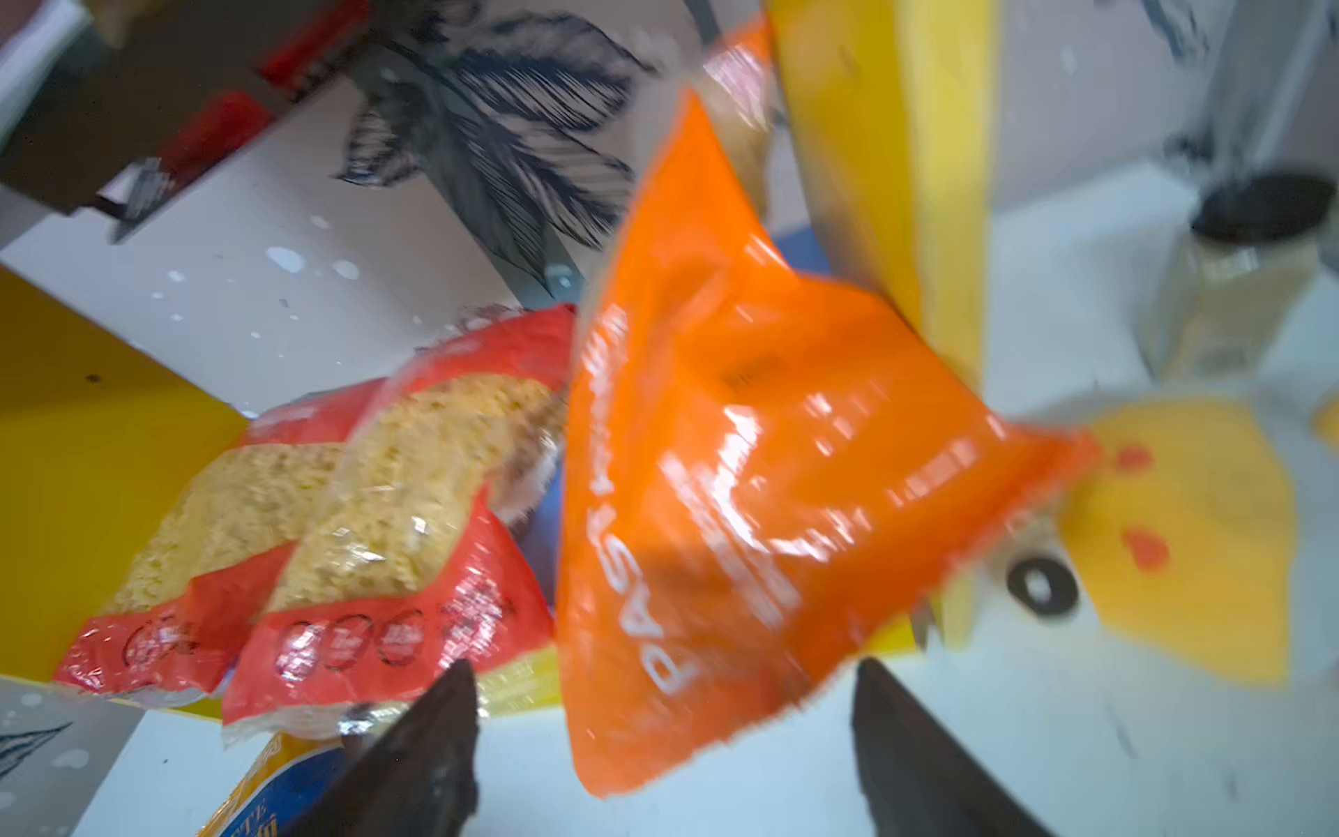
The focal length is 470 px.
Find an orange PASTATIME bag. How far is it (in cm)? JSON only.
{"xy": [792, 469], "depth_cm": 11.7}
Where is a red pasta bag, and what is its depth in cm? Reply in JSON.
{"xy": [155, 652], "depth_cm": 25.1}
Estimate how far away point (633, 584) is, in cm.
14.2
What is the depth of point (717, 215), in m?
0.13
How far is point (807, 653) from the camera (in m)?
0.12
